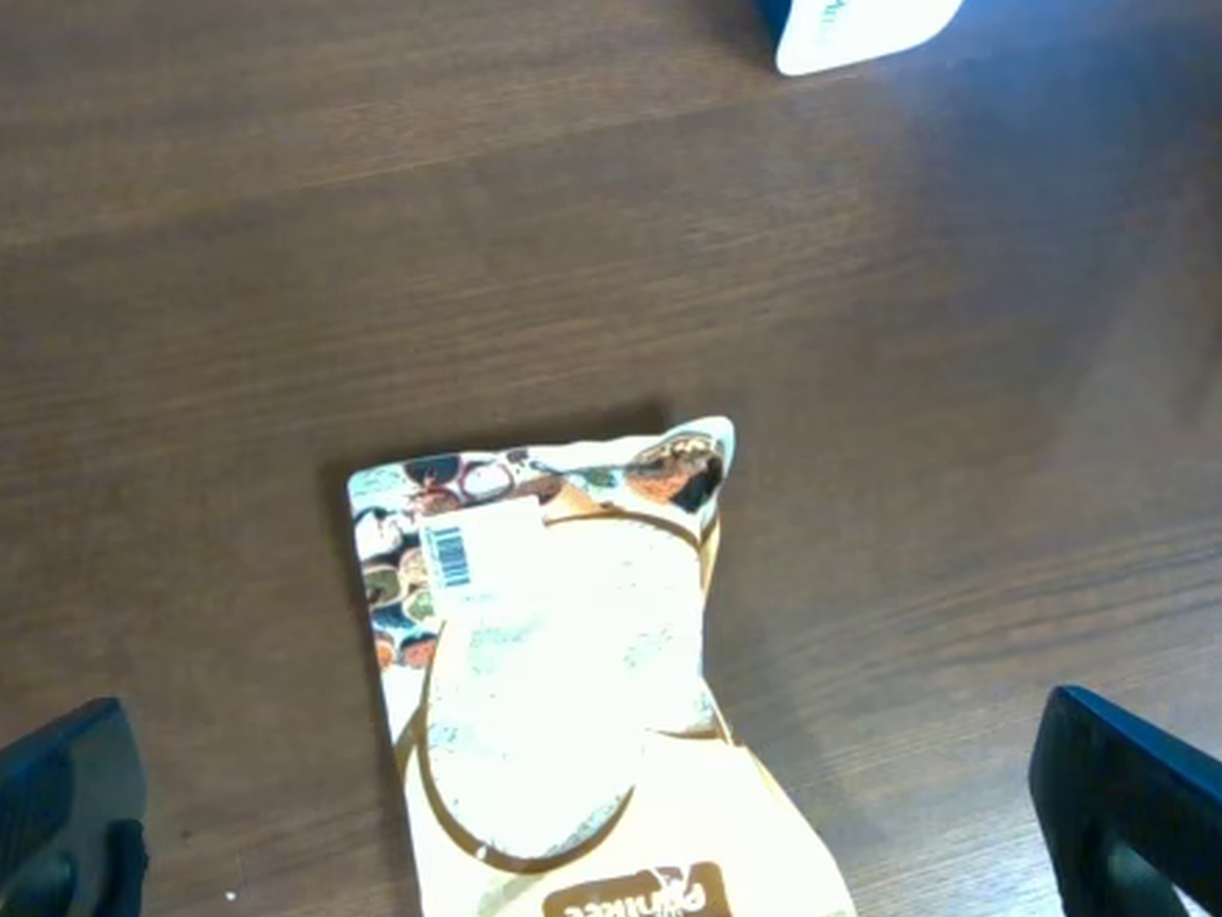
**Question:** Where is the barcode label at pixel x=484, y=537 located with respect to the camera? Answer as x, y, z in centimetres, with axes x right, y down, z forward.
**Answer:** (-4.4, 4.5, 35.8)

